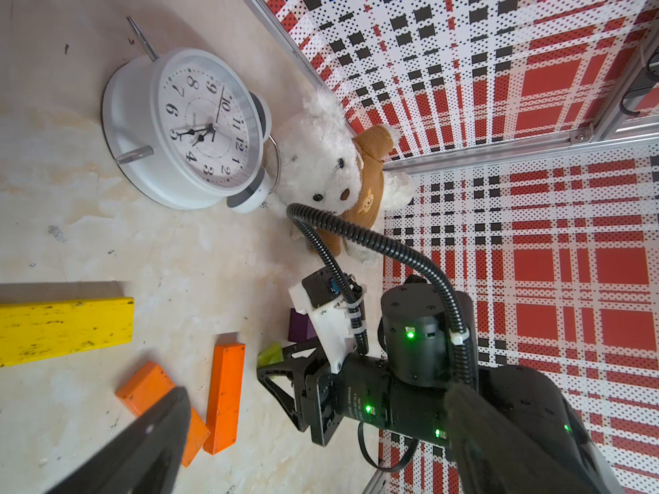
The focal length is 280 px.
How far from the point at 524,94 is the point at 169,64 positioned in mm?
591

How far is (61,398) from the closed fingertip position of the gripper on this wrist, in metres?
0.181

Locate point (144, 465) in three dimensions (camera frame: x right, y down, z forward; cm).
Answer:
(-4.9, 5.4, 7.1)

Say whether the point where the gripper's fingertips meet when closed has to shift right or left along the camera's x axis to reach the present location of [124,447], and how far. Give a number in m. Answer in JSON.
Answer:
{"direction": "left", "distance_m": 0.045}

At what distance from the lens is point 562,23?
38.8 centimetres

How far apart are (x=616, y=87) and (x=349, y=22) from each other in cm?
45.1

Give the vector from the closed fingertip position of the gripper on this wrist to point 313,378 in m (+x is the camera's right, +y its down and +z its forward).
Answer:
(-0.012, 0.066, 0.166)

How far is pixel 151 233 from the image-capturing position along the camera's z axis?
0.706ft

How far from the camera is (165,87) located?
6.96 inches

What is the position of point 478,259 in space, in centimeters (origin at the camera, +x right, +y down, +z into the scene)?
(35.7, 2.7, 69.1)

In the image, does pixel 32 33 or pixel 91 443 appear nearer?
pixel 32 33

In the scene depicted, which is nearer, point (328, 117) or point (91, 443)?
point (91, 443)

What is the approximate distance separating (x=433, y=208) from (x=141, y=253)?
2.291ft

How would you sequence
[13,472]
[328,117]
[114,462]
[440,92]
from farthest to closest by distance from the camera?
[440,92] > [328,117] > [13,472] > [114,462]

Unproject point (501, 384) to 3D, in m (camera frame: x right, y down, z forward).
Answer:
(0.140, 0.105, 0.236)

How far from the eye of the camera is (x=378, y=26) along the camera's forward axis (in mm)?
415

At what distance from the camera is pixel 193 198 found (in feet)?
0.705

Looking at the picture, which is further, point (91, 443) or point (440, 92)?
point (440, 92)

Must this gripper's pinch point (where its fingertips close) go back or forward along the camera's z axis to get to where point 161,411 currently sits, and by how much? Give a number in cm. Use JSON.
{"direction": "back", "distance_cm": 1.7}

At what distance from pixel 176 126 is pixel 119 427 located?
20.6 cm

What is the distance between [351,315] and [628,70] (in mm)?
554

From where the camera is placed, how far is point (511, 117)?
58.7 cm

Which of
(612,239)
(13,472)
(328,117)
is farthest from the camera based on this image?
(612,239)

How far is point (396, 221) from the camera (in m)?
0.799

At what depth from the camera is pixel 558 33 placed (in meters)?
0.403

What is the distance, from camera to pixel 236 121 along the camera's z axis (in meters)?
0.241

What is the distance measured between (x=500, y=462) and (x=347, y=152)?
0.998 feet
